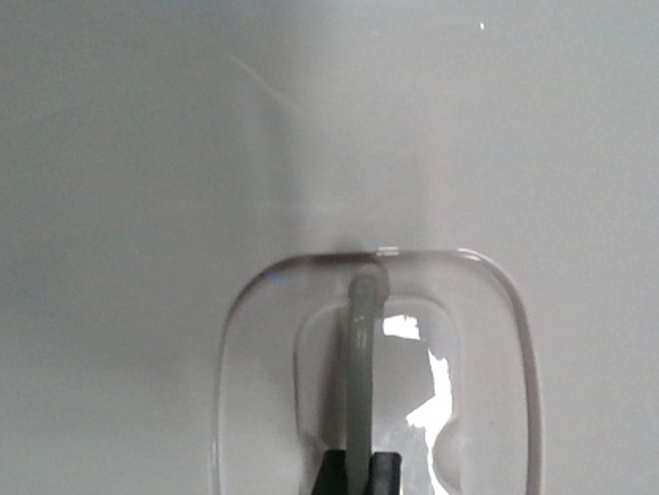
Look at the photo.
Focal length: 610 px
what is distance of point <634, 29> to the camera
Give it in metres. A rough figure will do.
Estimated at 0.19 m.
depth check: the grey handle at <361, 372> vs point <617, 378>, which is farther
Point <617, 378> is further.
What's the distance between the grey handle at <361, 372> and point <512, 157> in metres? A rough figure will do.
Close to 0.09 m.
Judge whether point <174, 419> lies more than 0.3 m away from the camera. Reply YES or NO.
NO
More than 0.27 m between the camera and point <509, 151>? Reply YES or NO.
NO
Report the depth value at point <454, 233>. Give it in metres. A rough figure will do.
Around 0.20 m.
